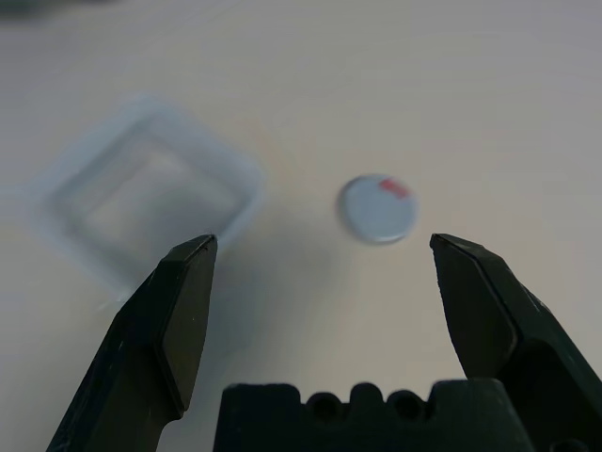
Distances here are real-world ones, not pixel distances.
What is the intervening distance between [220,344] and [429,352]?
118 millimetres

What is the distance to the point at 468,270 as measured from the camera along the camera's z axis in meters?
0.10

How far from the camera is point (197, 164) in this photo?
267mm

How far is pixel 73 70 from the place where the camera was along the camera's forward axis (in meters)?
0.31

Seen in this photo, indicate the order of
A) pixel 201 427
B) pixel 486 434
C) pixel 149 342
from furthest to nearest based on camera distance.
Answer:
pixel 201 427 > pixel 149 342 > pixel 486 434

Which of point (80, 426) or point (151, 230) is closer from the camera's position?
point (80, 426)

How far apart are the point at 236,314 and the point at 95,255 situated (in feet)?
0.33

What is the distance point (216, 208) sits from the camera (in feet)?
0.83

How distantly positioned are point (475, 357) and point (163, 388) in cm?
7.6

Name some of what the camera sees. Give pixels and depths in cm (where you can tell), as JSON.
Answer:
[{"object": "cap", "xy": [376, 208]}, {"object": "box", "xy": [151, 201], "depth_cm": 25.4}]

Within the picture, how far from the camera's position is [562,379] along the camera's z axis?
0.07 meters

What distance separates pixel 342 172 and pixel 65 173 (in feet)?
0.65

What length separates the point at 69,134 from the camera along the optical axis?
280 mm

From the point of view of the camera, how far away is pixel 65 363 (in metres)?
0.20

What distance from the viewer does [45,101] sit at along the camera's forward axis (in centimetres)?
29.6

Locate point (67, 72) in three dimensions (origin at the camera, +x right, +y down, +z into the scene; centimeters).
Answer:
(-19.3, -13.1, 31.2)

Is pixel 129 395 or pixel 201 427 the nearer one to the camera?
pixel 129 395

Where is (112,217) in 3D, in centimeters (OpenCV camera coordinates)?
(-12.2, -0.5, 24.7)
